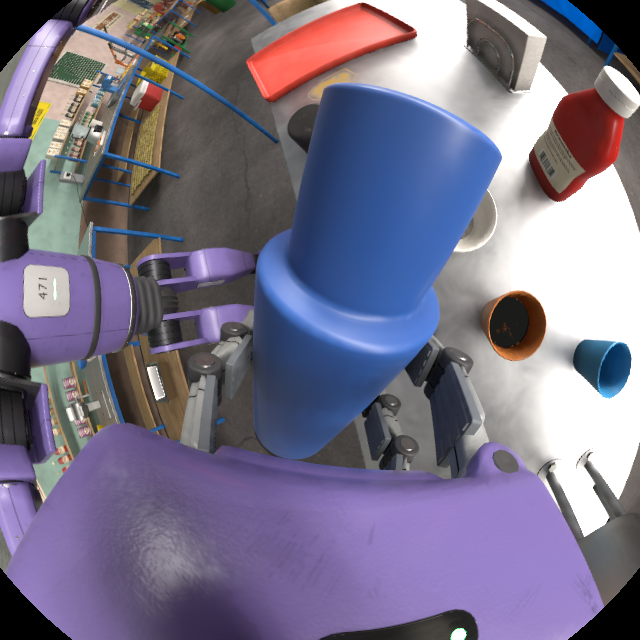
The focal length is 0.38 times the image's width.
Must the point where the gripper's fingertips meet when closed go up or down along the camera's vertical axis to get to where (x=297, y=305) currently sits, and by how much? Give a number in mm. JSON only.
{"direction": "up", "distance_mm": 23}

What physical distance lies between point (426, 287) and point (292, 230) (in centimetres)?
4.6

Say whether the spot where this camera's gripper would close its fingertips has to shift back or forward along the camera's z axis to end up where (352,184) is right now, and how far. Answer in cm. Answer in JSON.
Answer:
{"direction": "back", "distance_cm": 9.8}

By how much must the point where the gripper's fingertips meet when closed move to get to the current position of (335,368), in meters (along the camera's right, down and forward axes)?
(0.005, -0.004, -0.071)

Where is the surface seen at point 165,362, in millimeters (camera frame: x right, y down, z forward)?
(-1182, 325, 1589)

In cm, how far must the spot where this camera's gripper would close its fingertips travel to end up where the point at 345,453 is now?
145.9

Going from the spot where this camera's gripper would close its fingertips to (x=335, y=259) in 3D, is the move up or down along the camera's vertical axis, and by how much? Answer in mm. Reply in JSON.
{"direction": "up", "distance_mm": 35}

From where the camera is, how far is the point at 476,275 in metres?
0.25

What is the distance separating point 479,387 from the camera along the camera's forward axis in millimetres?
260

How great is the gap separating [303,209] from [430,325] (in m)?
0.06

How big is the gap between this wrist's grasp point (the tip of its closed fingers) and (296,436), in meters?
0.06

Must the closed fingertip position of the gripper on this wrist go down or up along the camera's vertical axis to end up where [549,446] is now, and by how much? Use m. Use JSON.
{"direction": "down", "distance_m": 0.169}

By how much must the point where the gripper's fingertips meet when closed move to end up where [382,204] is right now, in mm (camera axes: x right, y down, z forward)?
(14, -44, -98)

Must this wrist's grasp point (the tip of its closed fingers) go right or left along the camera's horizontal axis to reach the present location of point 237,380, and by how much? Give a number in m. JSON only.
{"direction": "left", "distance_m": 0.038}

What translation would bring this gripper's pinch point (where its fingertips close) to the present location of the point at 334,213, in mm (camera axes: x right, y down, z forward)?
(3, -44, -91)

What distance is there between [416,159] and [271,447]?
207mm

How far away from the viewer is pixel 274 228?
1.40 meters

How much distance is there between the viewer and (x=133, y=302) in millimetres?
418

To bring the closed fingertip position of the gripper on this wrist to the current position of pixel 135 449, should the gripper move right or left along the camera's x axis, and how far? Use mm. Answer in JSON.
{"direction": "left", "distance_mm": 24}

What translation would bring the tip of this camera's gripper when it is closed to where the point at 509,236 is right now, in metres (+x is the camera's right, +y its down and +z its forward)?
(0.235, -0.123, 0.081)
